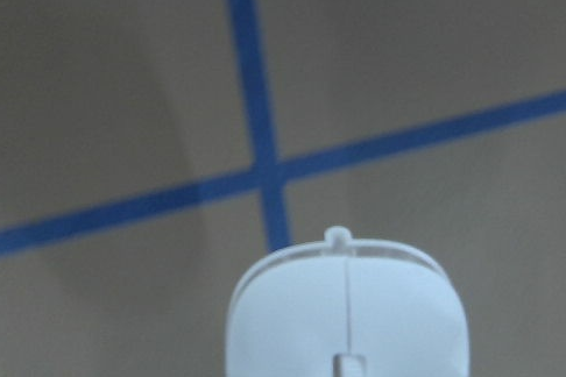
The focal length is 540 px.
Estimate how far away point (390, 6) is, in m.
0.204
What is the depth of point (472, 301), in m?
0.254
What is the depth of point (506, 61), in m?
0.223
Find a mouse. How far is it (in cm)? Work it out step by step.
Position in the image: (347, 328)
Edges: (227, 317), (466, 317)
Apparent size = 466 - 227 = 239 px
True size ≈ 5.7 cm
Depth = focal length × true size / apparent size = 540 × 5.7 / 239 = 12.9 cm
